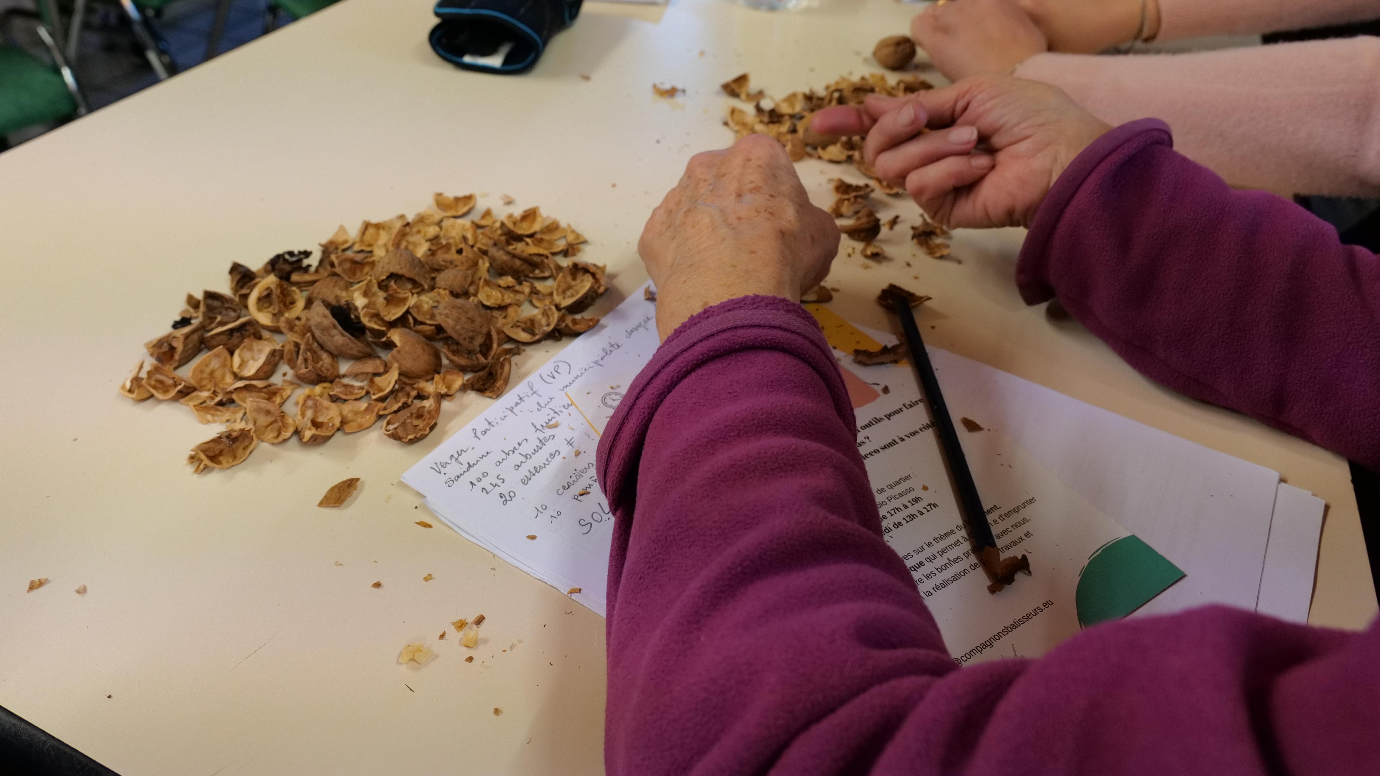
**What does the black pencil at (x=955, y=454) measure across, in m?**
Around 0.010 meters.

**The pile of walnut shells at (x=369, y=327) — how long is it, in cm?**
Around 26.3 centimeters.

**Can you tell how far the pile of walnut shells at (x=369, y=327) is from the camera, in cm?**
Around 57.2 centimeters.

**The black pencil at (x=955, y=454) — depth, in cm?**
Around 50.7 centimeters.

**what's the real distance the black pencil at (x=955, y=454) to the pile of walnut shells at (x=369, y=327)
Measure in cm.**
Around 30.4 centimeters.

